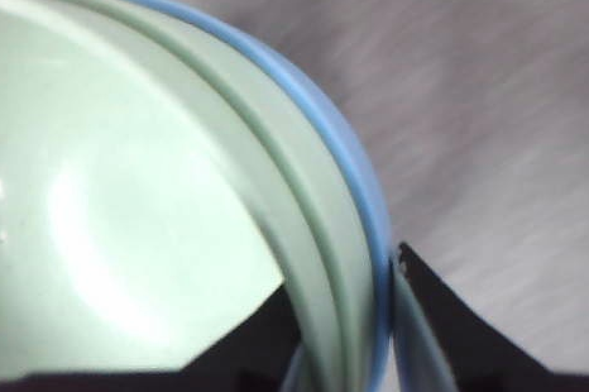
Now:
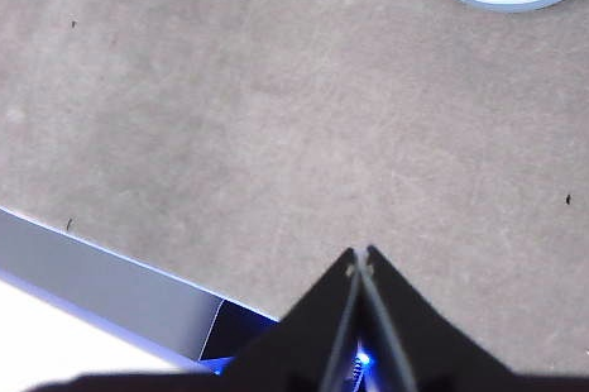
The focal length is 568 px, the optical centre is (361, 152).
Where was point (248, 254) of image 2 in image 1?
out of view
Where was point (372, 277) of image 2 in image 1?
on the gripper
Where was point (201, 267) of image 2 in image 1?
out of view
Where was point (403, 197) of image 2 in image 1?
out of view
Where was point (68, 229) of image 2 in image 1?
out of view
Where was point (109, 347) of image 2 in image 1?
out of view
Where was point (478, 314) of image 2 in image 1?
out of view
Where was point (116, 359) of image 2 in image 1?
out of view
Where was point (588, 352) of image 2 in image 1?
out of view
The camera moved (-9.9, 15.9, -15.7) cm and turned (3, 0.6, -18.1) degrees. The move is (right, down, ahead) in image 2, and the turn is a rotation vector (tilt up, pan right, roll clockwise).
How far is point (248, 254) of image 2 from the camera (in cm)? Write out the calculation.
In image 1: out of view, so can't triangulate
Estimated depth ≈ 38.4 cm
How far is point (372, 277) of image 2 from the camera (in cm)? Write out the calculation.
In image 1: it moves with the camera, so can't triangulate
Estimated depth ≈ 11.2 cm
